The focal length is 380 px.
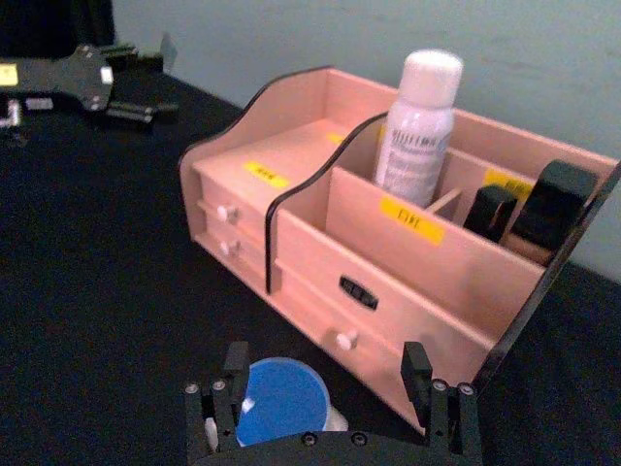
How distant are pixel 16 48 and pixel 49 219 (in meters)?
0.645

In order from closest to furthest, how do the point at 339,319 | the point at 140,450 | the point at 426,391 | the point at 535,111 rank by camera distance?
1. the point at 426,391
2. the point at 140,450
3. the point at 339,319
4. the point at 535,111

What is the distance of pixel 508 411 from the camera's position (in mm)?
256

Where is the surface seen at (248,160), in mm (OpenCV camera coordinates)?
(-52, -65, 341)

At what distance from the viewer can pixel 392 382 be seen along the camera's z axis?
0.260 m

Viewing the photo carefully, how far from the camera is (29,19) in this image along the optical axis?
30.69 inches

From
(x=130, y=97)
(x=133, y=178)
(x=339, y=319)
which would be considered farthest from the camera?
(x=130, y=97)

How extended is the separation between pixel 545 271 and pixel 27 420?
0.318 metres

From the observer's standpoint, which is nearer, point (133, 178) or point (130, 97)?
point (133, 178)

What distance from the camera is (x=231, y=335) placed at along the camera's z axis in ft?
0.962

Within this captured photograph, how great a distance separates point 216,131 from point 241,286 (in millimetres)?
338

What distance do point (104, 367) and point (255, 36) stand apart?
508 millimetres

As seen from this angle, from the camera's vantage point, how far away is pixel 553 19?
32.8cm

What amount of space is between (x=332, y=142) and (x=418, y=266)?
0.169 meters

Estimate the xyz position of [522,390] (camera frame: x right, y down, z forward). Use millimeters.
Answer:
(152, 112, 268)

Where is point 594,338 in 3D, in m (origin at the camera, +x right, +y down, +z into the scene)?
(0.234, 0.086, 0.309)

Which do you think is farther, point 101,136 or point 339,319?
point 101,136

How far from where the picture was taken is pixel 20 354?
0.881 ft

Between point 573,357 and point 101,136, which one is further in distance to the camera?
point 101,136

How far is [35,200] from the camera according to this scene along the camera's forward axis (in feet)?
1.354

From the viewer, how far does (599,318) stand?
32.6 centimetres

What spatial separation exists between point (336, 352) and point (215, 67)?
585mm

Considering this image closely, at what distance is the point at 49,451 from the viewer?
8.73 inches
